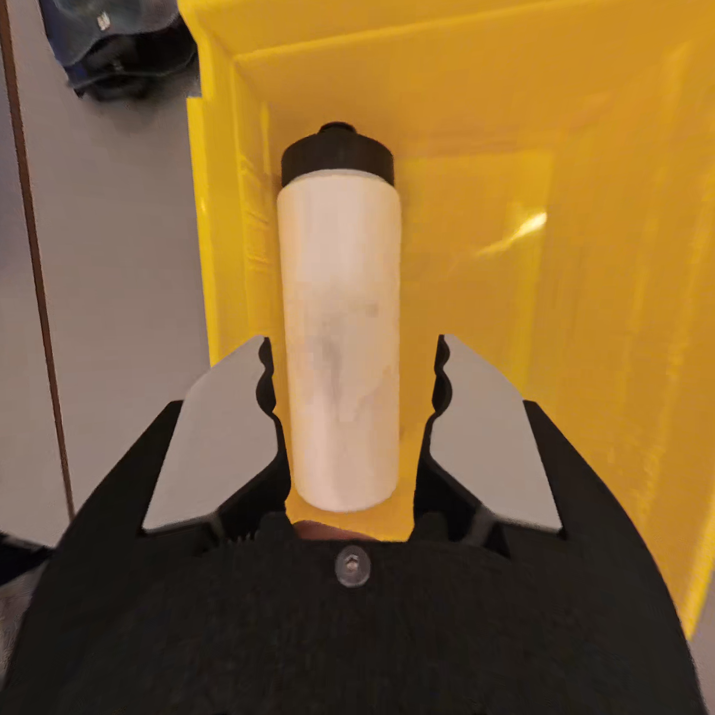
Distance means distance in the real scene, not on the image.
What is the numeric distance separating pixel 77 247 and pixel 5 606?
8.589 feet

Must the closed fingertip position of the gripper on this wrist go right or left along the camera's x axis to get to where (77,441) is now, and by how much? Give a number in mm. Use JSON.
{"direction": "left", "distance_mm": 298}

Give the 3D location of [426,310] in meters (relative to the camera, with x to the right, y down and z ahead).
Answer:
(0.050, -0.034, 0.218)

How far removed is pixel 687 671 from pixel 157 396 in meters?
0.337

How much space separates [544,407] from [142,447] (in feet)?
0.769

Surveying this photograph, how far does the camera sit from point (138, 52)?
20.4 cm

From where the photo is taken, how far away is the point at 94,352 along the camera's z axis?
0.950 feet

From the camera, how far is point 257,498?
0.067m

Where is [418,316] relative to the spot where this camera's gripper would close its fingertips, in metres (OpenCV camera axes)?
(0.046, -0.020, 0.077)

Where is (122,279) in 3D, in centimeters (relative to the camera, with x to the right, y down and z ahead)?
(-20.9, -7.0, 26.6)

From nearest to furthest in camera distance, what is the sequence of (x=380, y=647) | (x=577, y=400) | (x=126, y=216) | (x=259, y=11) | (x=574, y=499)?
(x=380, y=647), (x=574, y=499), (x=259, y=11), (x=577, y=400), (x=126, y=216)

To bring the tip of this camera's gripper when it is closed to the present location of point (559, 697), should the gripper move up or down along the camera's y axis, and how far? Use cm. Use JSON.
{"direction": "down", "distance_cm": 5.2}

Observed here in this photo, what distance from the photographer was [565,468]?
0.069m

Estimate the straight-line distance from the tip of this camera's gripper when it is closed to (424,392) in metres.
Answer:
0.108

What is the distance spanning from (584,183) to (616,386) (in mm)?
123

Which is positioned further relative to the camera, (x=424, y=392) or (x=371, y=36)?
(x=424, y=392)

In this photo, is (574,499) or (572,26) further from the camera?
(572,26)

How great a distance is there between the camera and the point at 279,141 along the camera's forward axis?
0.600 feet

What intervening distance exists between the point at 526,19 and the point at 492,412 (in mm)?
156

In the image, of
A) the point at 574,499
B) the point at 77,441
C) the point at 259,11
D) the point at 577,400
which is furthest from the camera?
the point at 77,441

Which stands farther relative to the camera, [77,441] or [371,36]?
[77,441]

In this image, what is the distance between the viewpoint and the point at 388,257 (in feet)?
0.541

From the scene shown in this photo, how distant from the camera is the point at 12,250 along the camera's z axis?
29.3cm

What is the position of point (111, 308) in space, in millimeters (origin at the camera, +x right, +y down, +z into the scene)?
(-225, -45, 275)

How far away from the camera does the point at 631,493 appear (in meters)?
0.148

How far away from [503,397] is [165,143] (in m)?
0.301

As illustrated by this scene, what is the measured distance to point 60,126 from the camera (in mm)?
249
